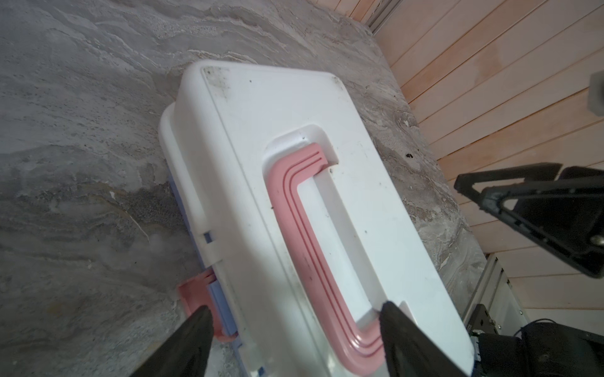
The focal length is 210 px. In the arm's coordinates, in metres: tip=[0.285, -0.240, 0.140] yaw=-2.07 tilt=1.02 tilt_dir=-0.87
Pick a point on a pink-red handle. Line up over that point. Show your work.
Pink-red handle: pixel (294, 208)
Going straight down, the gripper lands at: (285, 316)
Error right in the image ≈ 0.001 m
Error up in the image ≈ 0.050 m
Image right, in the arm's axes = (cos(yaw), sin(yaw)) = (cos(-2.07), sin(-2.07)) = (-0.479, -0.878)
Image up, in the arm's axes = (-sin(yaw), cos(yaw)) = (0.878, -0.479)
Move = error right * image right + error up * image up = 0.001 * (-0.479, -0.878) + 0.050 * (0.878, -0.479) = (0.043, -0.025) m
New position = tip + move = (0.285, -0.240) + (0.043, -0.025) = (0.328, -0.265) m
Distance to move = sqrt(0.043^2 + (-0.025)^2) = 0.050 m
Already lined up (within 0.02 m)? 0.050 >= 0.02, so no
